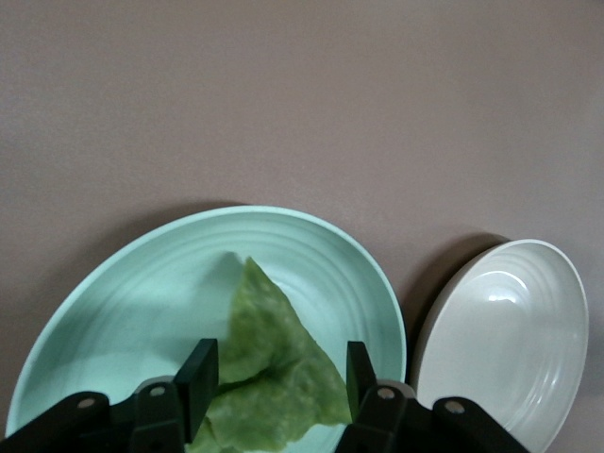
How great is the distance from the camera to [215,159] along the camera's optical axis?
0.183m

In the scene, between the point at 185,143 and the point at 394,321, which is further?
the point at 394,321

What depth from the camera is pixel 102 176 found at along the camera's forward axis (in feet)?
0.532

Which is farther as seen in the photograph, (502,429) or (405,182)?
(405,182)

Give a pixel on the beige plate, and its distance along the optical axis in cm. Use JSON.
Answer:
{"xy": [510, 330], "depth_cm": 28.2}

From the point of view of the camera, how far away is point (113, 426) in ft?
0.349

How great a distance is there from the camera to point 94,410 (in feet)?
0.343

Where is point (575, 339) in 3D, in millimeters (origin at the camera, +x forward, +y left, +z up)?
(296, -221, -89)

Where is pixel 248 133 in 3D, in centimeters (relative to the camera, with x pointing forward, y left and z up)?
(18.9, 2.9, 5.0)

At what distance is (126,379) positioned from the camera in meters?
0.167

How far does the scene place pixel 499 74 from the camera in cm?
26.7

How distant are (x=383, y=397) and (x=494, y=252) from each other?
17.7cm

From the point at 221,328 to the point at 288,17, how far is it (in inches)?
6.59

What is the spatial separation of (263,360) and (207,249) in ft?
0.194

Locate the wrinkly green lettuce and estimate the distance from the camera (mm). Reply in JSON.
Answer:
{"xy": [274, 368], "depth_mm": 173}

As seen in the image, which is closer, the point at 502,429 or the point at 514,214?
the point at 502,429

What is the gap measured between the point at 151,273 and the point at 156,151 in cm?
5.7

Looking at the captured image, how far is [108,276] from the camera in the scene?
0.500 feet

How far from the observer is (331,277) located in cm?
20.4
